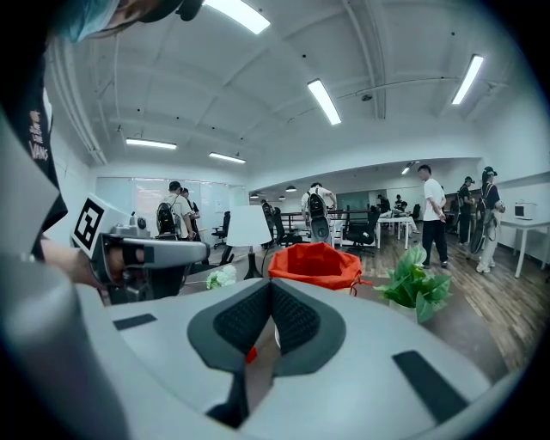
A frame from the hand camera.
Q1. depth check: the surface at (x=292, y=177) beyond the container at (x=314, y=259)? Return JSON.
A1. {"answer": true}

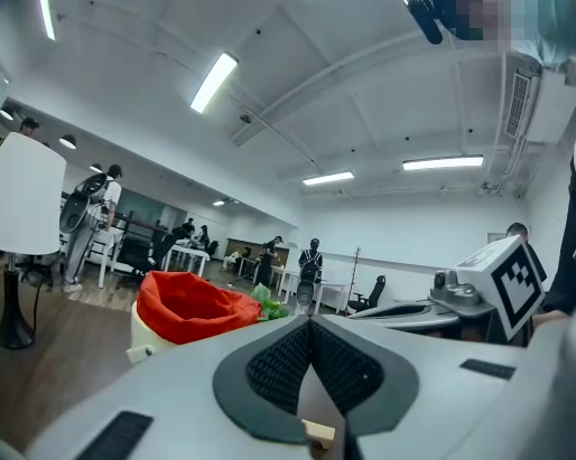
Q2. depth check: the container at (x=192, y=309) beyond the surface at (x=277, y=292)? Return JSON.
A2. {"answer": false}

